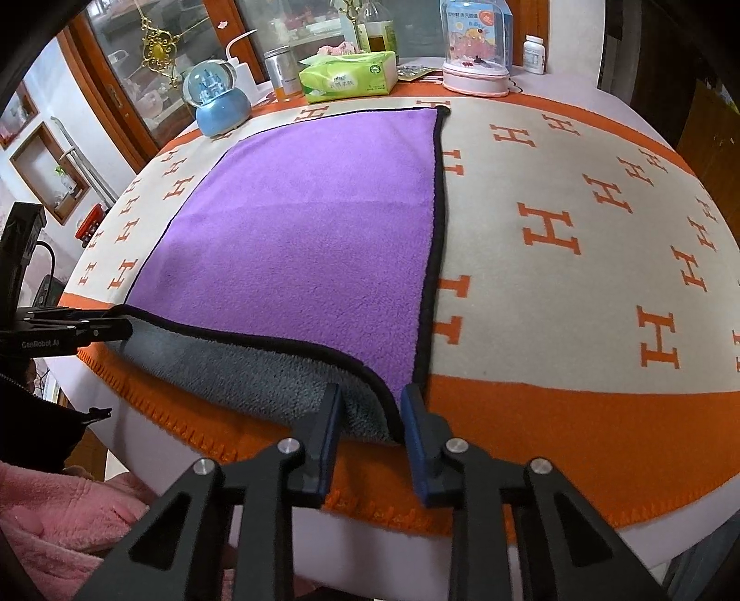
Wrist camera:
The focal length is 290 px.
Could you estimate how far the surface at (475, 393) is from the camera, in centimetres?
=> 13.2 centimetres
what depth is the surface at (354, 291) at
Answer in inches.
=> 6.5 inches
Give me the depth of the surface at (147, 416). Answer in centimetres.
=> 15.3 centimetres
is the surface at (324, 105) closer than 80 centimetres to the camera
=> yes
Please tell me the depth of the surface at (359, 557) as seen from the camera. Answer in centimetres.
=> 10.2 centimetres
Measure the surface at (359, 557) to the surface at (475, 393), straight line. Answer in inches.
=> 4.1 inches
